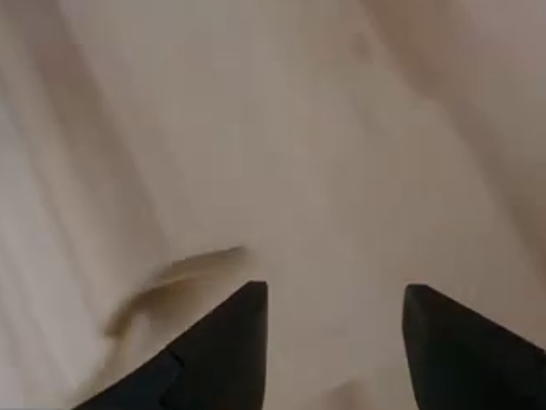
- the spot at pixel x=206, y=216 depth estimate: 207 millimeters
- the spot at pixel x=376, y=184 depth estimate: 175 millimeters
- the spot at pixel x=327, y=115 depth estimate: 183 millimeters
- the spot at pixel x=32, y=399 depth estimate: 254 millimeters
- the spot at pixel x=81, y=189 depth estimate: 239 millimeters
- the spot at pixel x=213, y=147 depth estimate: 205 millimeters
